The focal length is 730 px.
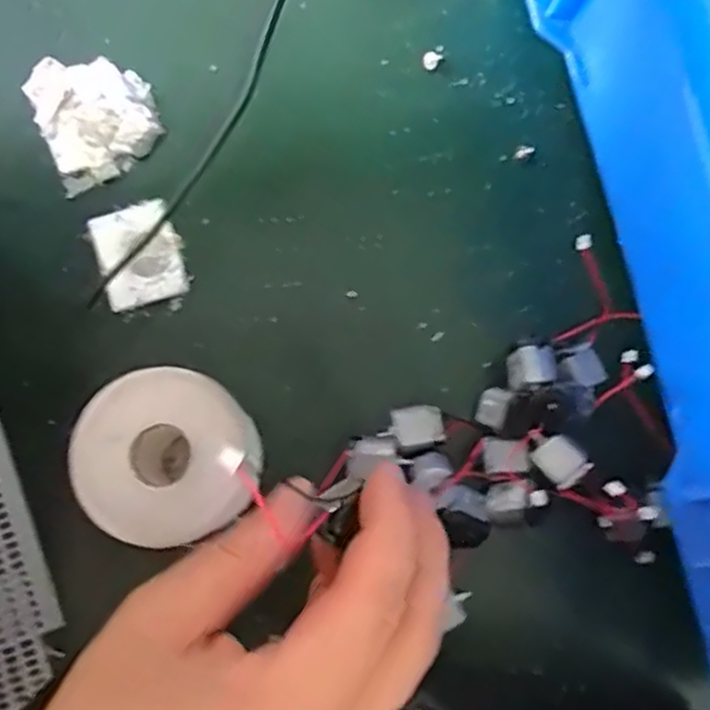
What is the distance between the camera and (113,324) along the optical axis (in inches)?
13.10

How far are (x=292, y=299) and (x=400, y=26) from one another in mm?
150

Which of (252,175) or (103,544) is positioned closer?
(103,544)

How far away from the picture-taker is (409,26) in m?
0.368

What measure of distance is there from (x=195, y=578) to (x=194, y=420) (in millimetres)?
90

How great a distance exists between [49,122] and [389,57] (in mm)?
167

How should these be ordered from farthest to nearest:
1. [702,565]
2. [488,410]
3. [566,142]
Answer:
[566,142] > [488,410] > [702,565]

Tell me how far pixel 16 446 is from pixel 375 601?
21.8cm

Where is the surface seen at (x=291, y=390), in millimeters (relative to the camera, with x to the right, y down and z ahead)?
(-29, 16, 330)

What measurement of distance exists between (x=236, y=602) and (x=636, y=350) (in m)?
0.219

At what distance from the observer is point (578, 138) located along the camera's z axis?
1.190 ft

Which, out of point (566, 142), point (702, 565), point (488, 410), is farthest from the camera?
point (566, 142)

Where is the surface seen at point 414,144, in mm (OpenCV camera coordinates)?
(29, -102, 358)

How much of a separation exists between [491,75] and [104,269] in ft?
0.682

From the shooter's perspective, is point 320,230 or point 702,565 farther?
point 320,230

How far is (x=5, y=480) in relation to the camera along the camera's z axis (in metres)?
0.317

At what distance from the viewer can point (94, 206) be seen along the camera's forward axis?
0.341m

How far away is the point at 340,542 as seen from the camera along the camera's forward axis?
0.196 m

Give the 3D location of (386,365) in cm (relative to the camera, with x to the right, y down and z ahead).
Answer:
(1.4, 0.5, 33.5)

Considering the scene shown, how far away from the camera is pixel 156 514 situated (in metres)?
0.256

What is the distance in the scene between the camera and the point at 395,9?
37.0cm

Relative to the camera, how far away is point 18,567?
1.018 ft

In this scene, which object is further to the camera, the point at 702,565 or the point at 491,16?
the point at 491,16
